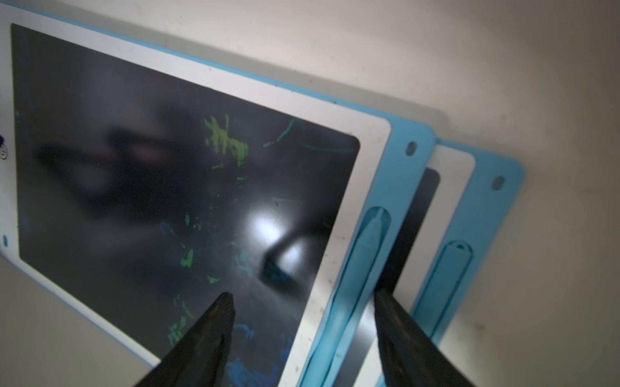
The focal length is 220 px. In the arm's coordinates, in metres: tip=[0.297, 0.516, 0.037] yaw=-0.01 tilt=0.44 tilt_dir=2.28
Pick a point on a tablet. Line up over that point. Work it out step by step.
Tablet: pixel (188, 179)
Going straight down, the gripper lands at: (309, 297)
Offset right in the image ≈ -0.065 m
Offset up in the image ≈ 0.050 m
Image right, in the arm's axes = (cos(yaw), sin(yaw)) = (cos(-0.01), sin(-0.01)) = (1.000, -0.010)
Image up, in the arm's axes = (-sin(yaw), cos(yaw)) = (0.010, 1.000)
Move = offset right × image right + offset up × image up = -0.065 × (1.000, -0.010) + 0.050 × (0.010, 1.000) = (-0.065, 0.051) m
New position = tip + move = (0.297, 0.516) + (-0.065, 0.051) = (0.232, 0.567) m
Distance to move = √((-0.065)² + 0.051²) = 0.083 m
Lined up already (within 0.02 m)? 0.083 ≥ 0.02, so no
